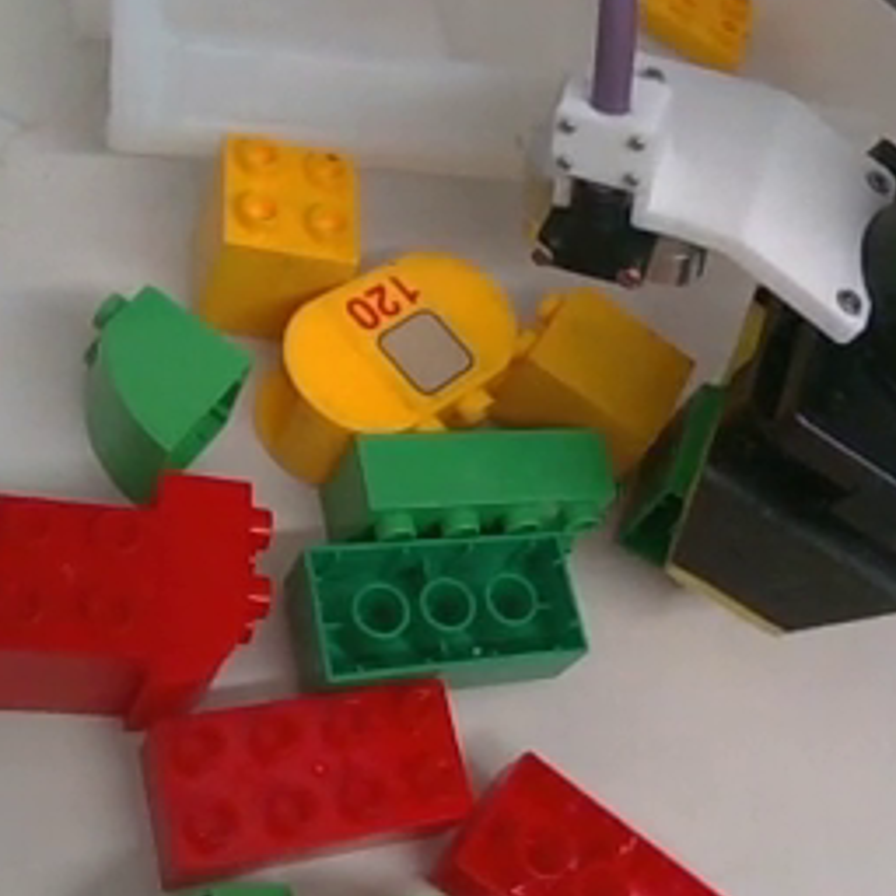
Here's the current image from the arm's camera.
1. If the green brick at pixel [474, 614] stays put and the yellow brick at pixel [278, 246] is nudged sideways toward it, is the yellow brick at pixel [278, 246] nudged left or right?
Right.
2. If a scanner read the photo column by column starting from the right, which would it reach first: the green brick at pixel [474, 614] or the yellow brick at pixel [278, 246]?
The green brick.
